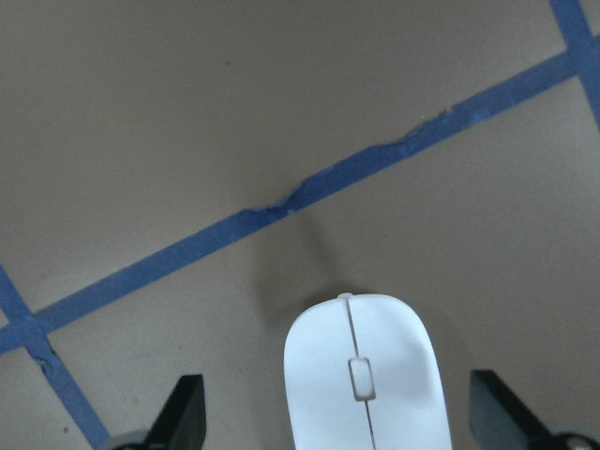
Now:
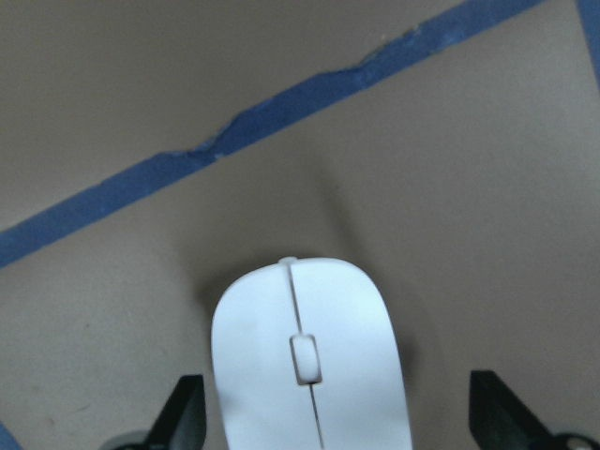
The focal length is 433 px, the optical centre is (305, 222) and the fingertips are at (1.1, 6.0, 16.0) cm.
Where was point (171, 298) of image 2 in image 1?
[248, 325]
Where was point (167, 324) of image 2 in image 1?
[244, 347]
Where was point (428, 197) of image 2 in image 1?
[463, 243]
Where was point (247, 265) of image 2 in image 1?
[312, 298]
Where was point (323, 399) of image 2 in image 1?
[376, 413]
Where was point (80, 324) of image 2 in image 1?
[174, 346]
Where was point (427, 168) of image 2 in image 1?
[461, 219]
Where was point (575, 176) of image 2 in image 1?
[591, 226]
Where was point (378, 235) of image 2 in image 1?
[420, 274]
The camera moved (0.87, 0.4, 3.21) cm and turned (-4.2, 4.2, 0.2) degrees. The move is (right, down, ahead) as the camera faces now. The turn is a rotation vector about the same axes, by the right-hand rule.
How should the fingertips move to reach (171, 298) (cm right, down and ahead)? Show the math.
Match in image 1: (248, 325)
Lens distortion: small
With the camera's turn undone = (248, 325) rotated by (4.2, -4.2, -0.2) degrees = (217, 293)
Shift in x = 217 − 171 = 46 px
Pixels from centre = 217 − 305 = -88 px
Depth = (focal length × move right − pixels from centre × move ahead) / shift = (433 × 0.87 − (-88) × 3.21) / 46 = (376.71 − (-282.48)) / 46 = 659.19 / 46 = 14.3 cm
Right of the camera = (x − centre x) × depth / focal length = (171 − 305) × 14.3 / 433 = -4.4 cm
Down from the camera = (y − centre y) × depth / focal length = (298 − 222) × 14.3 / 433 = 2.5 cm
Offset = (right, down, depth) − fingertips = (-4.4, 2.5, 14.3) − (1.1, 6.0, 16.0) = (-5.5, -3.5, -1.7) cm
Is that point where the fingertips would close? no
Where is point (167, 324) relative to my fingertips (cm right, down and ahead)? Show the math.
Match in image 1: (244, 347)
Lens distortion: small
With the camera's turn undone = (244, 347) rotated by (4.2, -4.2, -0.2) degrees = (213, 315)
Shift in x = 213 − 167 = 46 px
Pixels from centre = 213 − 305 = -92 px
Depth = (focal length × move right − pixels from centre × move ahead) / shift = (433 × 0.87 − (-92) × 3.21) / 46 = (376.71 − (-295.32)) / 46 = 672.03 / 46 = 14.6 cm
Right of the camera = (x − centre x) × depth / focal length = (167 − 305) × 14.6 / 433 = -4.7 cm
Down from the camera = (y − centre y) × depth / focal length = (324 − 222) × 14.6 / 433 = 3.4 cm
Offset = (right, down, depth) − fingertips = (-4.7, 3.4, 14.6) − (1.1, 6.0, 16.0) = (-5.8, -2.6, -1.4) cm
Is that point where the fingertips would close? no
